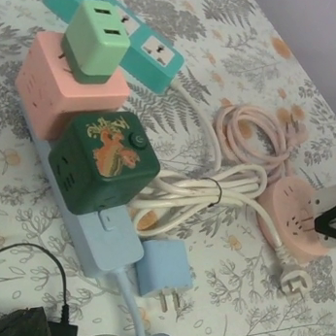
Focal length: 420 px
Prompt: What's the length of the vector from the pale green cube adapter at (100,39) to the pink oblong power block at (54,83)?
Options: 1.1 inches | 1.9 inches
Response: 1.9 inches

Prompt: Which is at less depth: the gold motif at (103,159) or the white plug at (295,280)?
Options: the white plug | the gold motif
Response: the gold motif

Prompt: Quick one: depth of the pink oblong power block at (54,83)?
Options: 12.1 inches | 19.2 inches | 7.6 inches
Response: 12.1 inches

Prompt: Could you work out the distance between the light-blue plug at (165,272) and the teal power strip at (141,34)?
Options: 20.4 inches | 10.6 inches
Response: 10.6 inches

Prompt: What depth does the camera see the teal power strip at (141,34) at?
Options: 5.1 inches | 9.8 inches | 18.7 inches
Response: 18.7 inches

